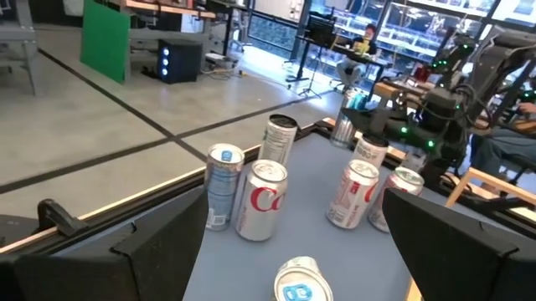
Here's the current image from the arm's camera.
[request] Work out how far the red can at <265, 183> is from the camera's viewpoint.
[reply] About 15.3 in
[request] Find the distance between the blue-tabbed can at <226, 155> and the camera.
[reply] About 15.7 in
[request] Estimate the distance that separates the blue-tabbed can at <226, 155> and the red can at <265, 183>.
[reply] About 2.8 in
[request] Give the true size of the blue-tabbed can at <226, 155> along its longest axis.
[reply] About 5.5 in
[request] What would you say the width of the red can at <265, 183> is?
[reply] About 2.4 in
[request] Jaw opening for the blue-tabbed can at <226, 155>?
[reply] About 2.0 in
